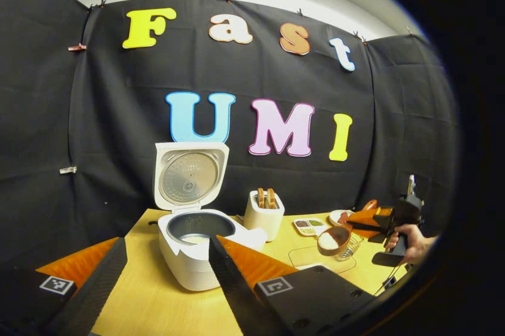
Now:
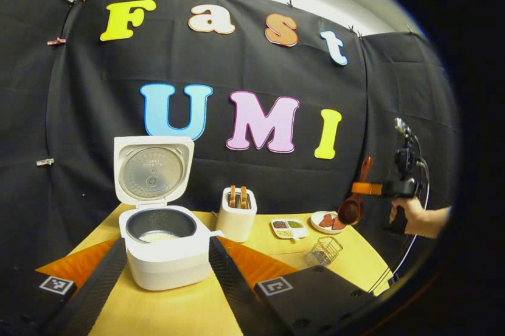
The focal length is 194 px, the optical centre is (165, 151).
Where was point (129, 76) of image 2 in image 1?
[154, 84]
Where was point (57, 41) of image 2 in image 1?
[78, 47]
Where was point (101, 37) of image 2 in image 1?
[124, 44]
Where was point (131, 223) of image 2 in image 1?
[171, 227]
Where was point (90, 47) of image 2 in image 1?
[113, 54]
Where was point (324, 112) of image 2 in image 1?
[336, 117]
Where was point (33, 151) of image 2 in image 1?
[55, 159]
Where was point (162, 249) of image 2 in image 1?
hidden
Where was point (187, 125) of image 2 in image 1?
[212, 132]
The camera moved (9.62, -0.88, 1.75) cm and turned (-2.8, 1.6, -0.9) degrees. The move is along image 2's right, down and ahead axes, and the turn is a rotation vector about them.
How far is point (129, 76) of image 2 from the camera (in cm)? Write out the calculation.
In image 1: (154, 84)
Lens distortion: too large to triangulate
Depth ≈ 82.6 cm
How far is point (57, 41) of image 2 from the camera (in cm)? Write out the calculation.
In image 1: (78, 47)
Lens distortion: too large to triangulate
Depth ≈ 76.6 cm
